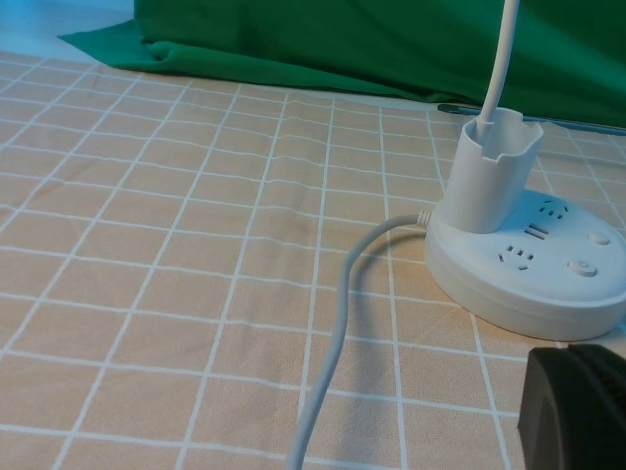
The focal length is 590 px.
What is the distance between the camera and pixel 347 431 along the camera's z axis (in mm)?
274

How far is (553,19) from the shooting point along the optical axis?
0.59 m

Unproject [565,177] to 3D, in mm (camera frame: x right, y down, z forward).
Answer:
(225, -51, 516)

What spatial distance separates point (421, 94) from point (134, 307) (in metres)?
0.41

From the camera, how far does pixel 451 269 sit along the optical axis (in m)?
0.36

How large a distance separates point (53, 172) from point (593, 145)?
49.4 centimetres

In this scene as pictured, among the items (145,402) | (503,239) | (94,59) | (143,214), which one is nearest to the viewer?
(145,402)

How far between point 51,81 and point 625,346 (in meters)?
0.52

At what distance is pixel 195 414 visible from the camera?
274 mm

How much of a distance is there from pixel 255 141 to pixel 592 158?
322 millimetres

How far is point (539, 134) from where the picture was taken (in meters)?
0.36

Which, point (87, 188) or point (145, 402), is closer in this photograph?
point (145, 402)

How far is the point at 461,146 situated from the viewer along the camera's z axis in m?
0.36

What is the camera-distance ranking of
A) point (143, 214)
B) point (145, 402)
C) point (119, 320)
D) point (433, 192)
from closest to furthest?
1. point (145, 402)
2. point (119, 320)
3. point (143, 214)
4. point (433, 192)

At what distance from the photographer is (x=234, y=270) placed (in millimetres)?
363

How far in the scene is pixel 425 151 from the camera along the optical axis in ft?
1.75

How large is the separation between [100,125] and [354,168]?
0.21 meters

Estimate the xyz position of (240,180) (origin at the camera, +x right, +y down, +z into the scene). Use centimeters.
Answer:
(-5.5, -4.1, 45.2)

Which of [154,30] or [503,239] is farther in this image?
[154,30]

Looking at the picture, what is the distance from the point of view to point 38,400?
0.27 metres

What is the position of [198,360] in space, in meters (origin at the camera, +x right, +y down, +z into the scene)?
(-0.058, 0.063, 0.300)

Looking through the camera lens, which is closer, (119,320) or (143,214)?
(119,320)

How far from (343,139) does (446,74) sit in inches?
6.20
